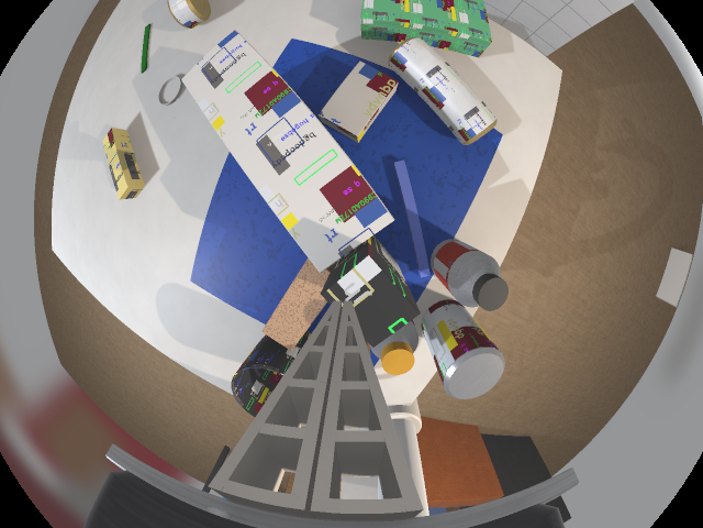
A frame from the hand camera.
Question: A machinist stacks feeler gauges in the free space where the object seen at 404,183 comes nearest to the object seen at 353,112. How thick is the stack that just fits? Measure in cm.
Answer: around 4.7 cm

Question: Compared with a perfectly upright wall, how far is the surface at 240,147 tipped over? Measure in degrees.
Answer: around 90°

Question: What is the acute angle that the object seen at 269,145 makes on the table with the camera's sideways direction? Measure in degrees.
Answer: around 54°

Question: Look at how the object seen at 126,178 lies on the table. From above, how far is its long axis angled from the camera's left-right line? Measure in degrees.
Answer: around 61°

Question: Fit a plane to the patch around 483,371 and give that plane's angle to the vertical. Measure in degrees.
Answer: around 90°

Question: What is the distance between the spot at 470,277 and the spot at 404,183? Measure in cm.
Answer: around 12.9 cm

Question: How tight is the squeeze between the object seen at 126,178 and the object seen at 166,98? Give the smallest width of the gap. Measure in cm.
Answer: around 9.2 cm

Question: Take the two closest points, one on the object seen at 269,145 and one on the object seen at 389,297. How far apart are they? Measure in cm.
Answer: around 0.4 cm

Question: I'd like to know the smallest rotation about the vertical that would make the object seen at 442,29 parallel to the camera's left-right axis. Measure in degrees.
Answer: around 3°

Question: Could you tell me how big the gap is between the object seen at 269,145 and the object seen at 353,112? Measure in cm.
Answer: around 0.7 cm

